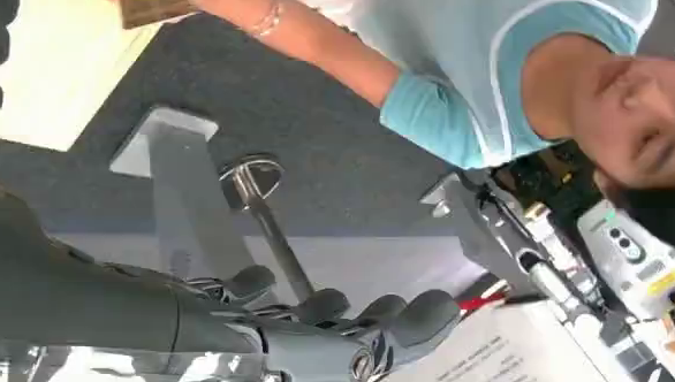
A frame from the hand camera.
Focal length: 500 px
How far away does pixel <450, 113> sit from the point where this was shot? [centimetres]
70.1
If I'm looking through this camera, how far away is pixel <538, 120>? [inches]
26.5
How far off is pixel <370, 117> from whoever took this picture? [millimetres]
2368
